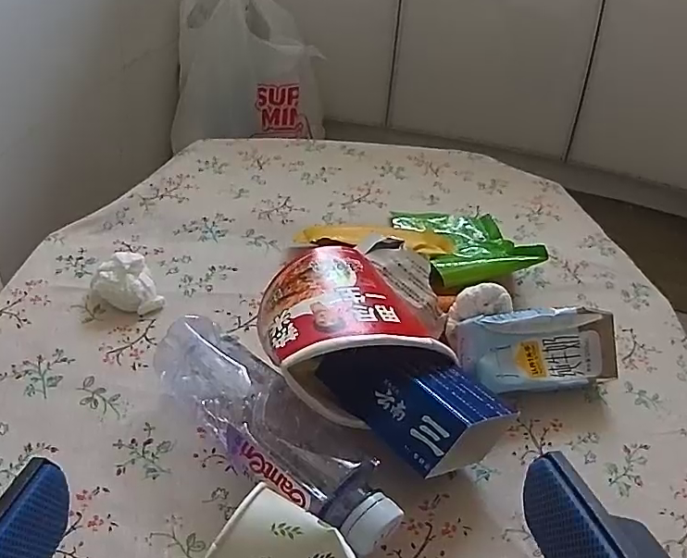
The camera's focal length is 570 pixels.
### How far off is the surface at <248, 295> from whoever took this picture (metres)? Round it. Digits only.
0.45

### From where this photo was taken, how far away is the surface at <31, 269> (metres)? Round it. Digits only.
0.45

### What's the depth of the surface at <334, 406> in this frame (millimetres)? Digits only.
321

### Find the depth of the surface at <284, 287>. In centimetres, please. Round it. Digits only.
33

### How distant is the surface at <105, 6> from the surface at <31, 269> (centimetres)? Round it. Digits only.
47

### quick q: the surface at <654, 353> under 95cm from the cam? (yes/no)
Yes.

